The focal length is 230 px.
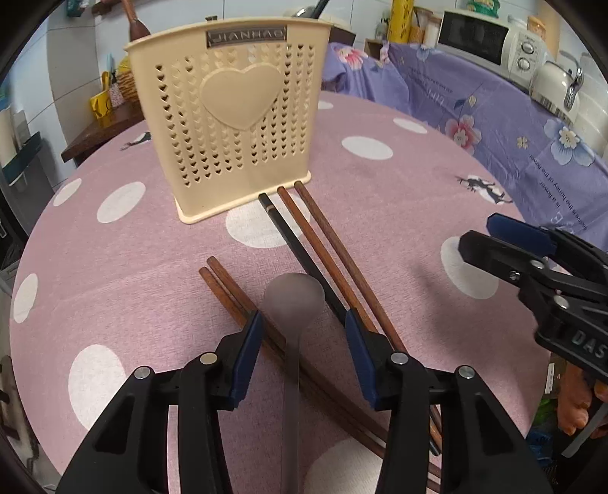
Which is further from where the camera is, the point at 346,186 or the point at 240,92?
the point at 346,186

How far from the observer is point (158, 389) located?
0.061 meters

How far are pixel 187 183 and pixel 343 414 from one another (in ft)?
0.616

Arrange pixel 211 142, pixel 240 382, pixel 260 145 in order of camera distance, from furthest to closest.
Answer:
pixel 260 145 → pixel 211 142 → pixel 240 382

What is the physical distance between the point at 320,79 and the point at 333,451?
24.5 cm

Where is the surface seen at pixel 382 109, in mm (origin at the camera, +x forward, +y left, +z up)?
(420, -170, 320)

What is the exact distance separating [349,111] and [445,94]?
0.512 meters

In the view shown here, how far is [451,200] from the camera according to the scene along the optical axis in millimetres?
228

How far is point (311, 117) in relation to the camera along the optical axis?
167mm

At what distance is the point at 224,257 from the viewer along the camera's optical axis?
0.163m

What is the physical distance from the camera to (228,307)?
0.448 feet

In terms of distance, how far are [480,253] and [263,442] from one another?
0.493 feet

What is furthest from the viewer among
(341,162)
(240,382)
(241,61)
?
(341,162)

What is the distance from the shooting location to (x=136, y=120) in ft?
1.430

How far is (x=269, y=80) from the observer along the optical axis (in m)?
0.124

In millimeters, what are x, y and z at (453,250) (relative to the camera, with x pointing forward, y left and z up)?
(181, -135, 4)

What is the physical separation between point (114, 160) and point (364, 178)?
38.5 cm

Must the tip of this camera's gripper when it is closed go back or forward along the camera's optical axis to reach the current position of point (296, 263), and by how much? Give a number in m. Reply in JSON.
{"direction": "forward", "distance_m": 0.033}

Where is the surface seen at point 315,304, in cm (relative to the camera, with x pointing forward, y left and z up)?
(14.5, -0.7, -3.1)

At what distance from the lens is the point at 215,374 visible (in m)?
0.071

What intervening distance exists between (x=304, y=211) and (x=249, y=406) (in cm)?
15.2

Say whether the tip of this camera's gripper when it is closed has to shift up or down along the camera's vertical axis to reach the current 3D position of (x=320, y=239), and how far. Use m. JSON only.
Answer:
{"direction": "up", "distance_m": 0.046}

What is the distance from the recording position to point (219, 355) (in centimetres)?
8.2

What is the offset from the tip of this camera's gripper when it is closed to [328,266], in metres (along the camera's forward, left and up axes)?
(0.029, -0.017, 0.027)

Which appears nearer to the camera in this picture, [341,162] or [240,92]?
[240,92]

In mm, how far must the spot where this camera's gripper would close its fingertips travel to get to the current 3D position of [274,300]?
25

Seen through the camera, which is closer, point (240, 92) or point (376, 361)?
point (376, 361)
